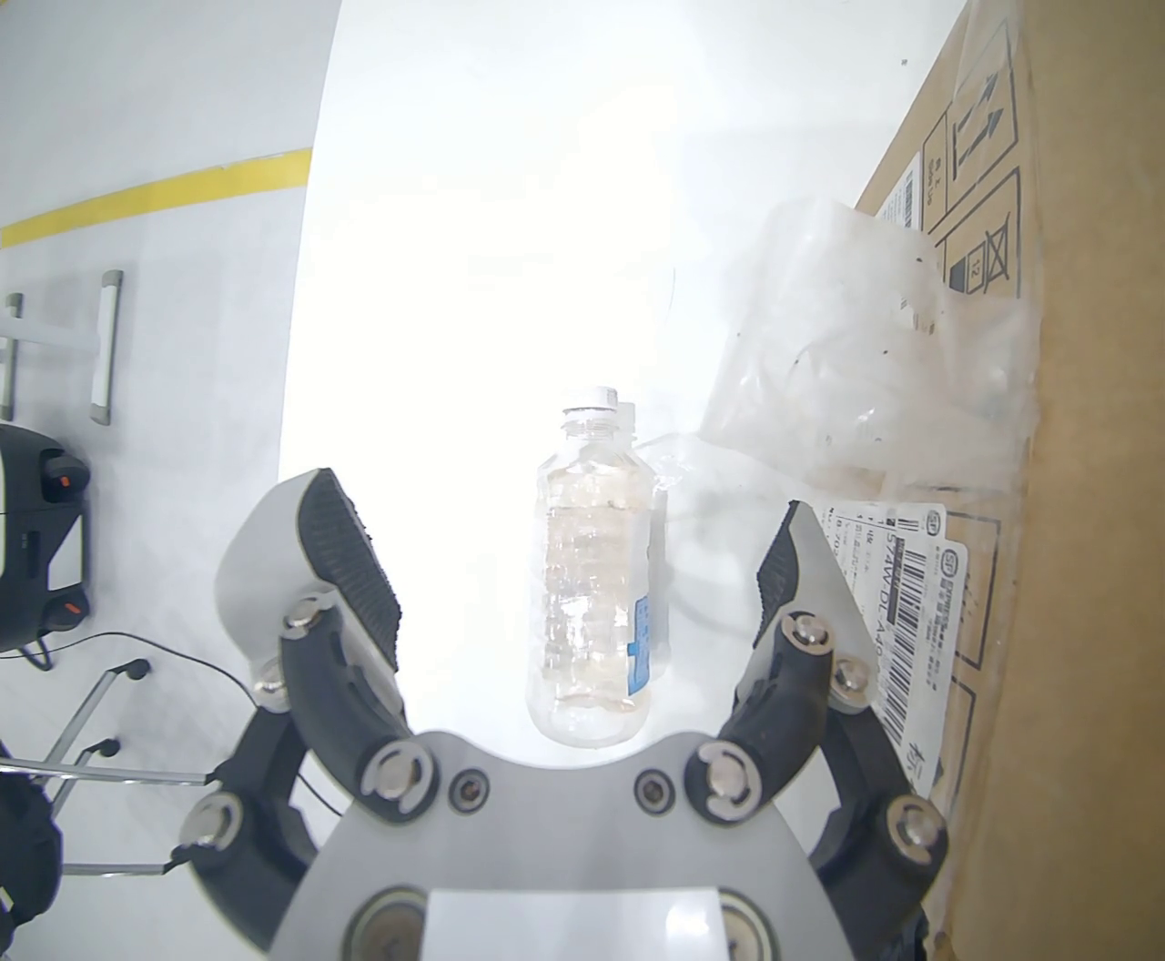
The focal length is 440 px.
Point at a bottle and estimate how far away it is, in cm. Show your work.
Pixel: (592, 499)
Opposite edges: (587, 746), (592, 389)
Size in the image = √((592 − 587)² + (746 − 389)²) = 357 px
True size ≈ 18.5 cm
Depth = focal length × true size / size in the image = 440 × 18.5 / 357 = 22.8 cm
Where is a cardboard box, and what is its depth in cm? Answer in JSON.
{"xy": [1017, 191], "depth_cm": 8.8}
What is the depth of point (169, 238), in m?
1.133
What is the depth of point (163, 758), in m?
1.208
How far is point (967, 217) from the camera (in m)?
0.109
